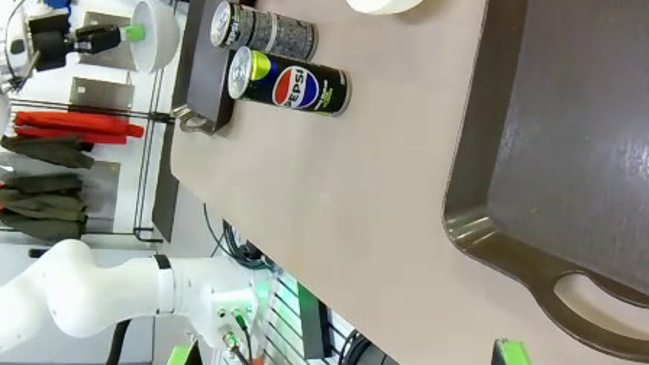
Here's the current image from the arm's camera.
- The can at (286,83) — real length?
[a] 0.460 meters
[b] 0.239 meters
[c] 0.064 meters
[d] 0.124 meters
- d
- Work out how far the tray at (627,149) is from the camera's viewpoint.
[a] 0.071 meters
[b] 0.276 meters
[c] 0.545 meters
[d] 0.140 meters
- b
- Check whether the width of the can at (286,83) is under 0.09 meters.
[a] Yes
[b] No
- a
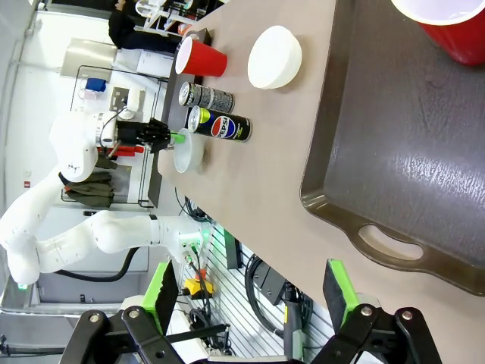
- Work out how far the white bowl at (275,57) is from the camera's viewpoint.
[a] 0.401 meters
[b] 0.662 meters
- a
